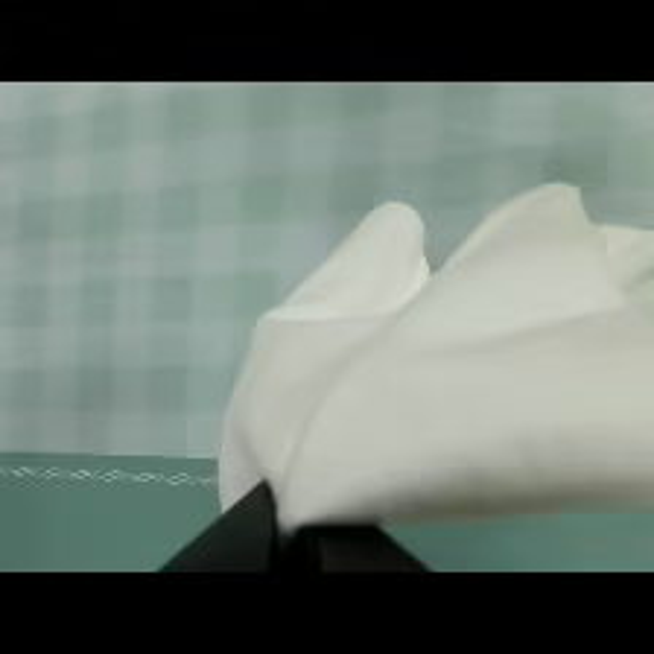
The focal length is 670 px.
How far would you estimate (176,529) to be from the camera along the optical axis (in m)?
0.59

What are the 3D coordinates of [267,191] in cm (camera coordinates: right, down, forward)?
(-1.4, -14.6, 56.6)

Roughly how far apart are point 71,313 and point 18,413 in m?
0.12

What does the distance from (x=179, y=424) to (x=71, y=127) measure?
1.005ft

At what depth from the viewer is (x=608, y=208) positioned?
0.47 meters

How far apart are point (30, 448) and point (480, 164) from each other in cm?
48.5

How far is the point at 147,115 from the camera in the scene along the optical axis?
2.011ft

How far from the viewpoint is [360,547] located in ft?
0.47

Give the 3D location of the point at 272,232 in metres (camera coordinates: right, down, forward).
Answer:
(-0.009, -0.111, 0.564)

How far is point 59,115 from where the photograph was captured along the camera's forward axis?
0.65m

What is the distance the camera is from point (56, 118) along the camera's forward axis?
649 millimetres

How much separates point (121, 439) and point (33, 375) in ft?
0.39

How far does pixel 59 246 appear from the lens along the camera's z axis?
647 mm

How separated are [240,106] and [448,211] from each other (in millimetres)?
205

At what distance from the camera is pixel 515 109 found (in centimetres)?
49.4

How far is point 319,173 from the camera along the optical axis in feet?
1.80

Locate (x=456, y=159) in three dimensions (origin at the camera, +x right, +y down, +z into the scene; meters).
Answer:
(0.132, -0.156, 0.510)

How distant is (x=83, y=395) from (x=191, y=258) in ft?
0.56
